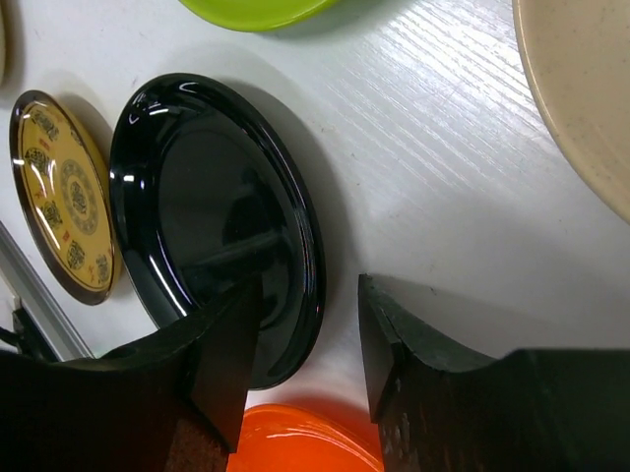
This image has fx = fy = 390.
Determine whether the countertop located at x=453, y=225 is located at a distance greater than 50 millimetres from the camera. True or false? True
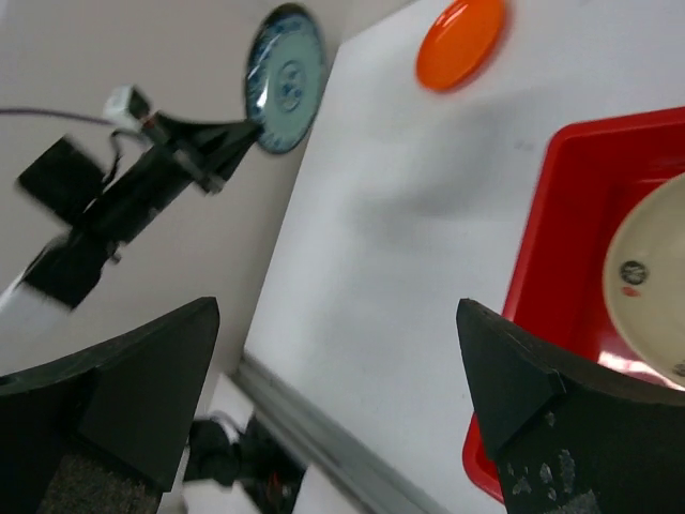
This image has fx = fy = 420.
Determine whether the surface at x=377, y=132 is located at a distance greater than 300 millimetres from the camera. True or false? True
